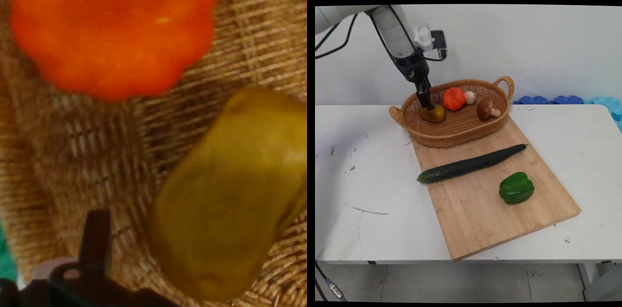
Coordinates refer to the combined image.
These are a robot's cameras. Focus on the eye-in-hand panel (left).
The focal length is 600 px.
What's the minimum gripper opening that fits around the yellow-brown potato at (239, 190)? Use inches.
Probably around 1.9 inches.
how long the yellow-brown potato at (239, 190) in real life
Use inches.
close to 3.5 inches
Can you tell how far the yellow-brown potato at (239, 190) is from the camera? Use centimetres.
Around 23.4 centimetres.
